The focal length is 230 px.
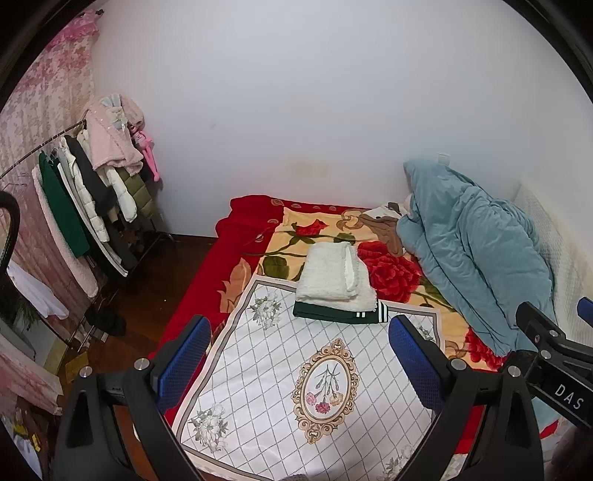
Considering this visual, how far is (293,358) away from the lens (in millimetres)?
689

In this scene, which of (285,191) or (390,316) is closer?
(390,316)

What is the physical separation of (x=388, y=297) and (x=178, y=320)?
858mm

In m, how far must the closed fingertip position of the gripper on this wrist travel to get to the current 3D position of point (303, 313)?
0.709

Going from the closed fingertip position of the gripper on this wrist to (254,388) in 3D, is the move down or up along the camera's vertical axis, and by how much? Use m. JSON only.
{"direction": "down", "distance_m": 0.401}

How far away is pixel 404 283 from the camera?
0.940 meters

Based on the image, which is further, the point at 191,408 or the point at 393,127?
the point at 393,127

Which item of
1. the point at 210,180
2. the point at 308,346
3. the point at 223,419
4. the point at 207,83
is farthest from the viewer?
the point at 210,180

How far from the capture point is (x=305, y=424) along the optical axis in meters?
0.519

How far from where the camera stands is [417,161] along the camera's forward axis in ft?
3.524

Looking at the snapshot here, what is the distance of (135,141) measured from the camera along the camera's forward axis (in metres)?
1.261

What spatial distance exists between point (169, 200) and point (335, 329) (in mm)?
1609

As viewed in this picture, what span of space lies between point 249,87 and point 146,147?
0.926m

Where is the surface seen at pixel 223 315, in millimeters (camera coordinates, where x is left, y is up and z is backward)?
(295, -255, -815)

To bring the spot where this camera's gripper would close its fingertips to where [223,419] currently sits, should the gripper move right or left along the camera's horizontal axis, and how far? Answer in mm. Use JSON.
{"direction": "left", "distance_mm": 237}

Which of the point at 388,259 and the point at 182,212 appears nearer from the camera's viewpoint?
the point at 388,259

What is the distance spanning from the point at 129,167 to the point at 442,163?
2010mm

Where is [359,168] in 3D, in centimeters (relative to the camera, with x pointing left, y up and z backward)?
(-33.7, 46.1, -121.0)

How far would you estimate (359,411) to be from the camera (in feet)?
1.745

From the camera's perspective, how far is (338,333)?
75.1 cm

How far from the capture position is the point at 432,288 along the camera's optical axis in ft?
2.989

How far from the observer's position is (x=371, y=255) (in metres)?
1.068

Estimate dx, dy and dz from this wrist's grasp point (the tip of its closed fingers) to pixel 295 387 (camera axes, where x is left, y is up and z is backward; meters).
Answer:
(0.015, -0.395, -0.479)

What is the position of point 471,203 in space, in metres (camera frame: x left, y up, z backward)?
(-0.802, 0.212, -0.824)

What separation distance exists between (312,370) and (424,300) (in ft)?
1.864

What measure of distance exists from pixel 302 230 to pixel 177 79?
4.280ft

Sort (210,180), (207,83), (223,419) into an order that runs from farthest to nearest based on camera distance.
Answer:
(210,180) > (207,83) > (223,419)
